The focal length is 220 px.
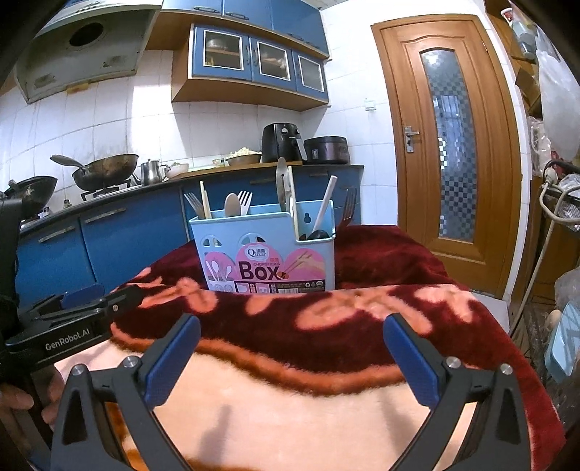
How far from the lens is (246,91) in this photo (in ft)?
3.514

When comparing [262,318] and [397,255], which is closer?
[262,318]

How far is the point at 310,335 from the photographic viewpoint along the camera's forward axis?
0.200 m

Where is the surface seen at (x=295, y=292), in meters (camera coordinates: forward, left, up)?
(0.289, -0.007, -0.054)

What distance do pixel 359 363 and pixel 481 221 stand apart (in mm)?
1419

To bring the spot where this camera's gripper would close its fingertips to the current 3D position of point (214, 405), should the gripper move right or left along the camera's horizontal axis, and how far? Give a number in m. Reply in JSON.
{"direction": "left", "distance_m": 0.057}

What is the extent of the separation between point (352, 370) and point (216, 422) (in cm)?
11.0

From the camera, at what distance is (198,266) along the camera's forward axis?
1.319 feet

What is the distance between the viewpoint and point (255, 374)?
16.0 centimetres

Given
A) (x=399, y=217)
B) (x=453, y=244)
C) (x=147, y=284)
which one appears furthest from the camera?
(x=399, y=217)

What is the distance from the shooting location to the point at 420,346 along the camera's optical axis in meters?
0.073

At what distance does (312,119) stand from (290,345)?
1856 millimetres

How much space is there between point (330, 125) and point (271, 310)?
5.549ft

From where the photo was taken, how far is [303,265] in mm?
273

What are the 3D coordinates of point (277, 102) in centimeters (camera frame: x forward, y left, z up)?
(136.4, 9.7, 108.9)

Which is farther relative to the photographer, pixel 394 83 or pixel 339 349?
pixel 394 83

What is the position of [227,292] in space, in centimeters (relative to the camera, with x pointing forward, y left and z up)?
(29.7, 8.7, -5.7)

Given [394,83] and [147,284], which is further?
[394,83]

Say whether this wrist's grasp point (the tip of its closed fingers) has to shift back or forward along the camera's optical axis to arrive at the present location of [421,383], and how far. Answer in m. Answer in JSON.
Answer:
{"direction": "back", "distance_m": 0.067}

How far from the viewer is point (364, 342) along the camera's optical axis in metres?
0.180

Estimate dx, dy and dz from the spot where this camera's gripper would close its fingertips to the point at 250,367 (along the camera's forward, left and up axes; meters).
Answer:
(0.038, 0.035, -0.061)

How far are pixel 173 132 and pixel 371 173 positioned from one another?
1328mm

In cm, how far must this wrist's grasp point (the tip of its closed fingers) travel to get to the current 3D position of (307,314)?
11.0

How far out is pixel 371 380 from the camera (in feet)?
0.456

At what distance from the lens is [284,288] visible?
0.946 feet

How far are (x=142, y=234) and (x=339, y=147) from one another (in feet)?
4.213

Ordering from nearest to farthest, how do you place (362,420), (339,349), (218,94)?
(362,420), (339,349), (218,94)
